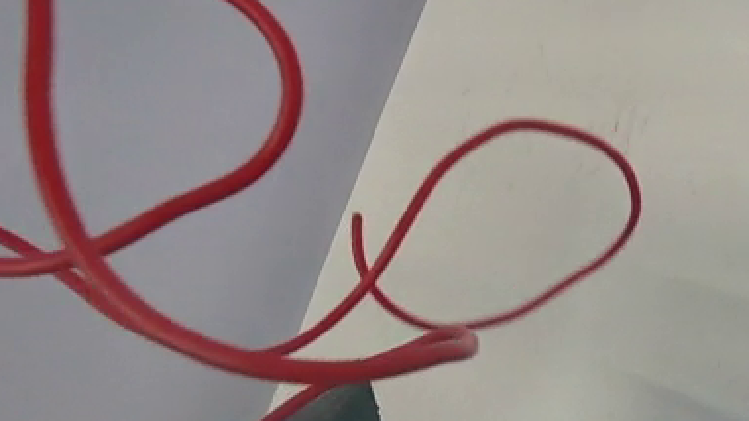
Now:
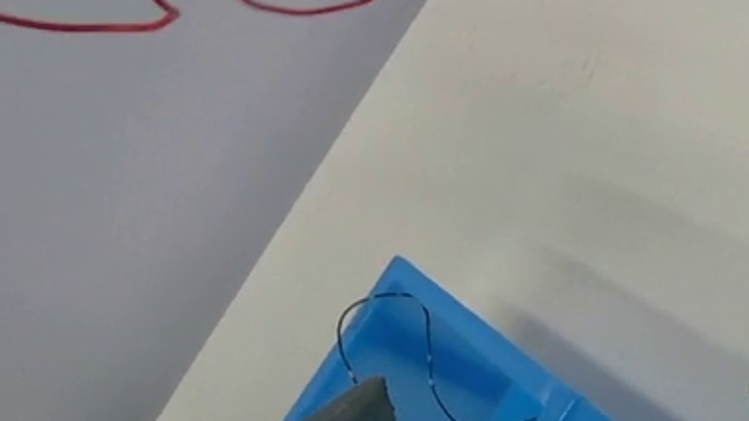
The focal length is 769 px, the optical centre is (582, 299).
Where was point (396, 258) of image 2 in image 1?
out of view
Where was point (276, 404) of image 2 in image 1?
out of view
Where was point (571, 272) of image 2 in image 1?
[664, 403]
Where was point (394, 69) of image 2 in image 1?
[379, 152]
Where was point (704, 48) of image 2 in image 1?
out of view
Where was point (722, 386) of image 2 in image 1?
out of view
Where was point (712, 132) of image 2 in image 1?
out of view
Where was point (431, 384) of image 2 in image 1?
out of view
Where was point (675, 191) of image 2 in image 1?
out of view
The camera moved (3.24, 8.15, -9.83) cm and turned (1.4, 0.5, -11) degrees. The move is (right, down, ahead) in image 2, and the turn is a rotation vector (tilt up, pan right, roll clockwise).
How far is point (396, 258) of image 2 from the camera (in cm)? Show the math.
Same point in image 1: out of view, so can't triangulate
Depth ≈ 38.4 cm
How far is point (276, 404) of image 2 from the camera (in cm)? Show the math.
Same point in image 1: out of view, so can't triangulate
Depth ≈ 59.1 cm
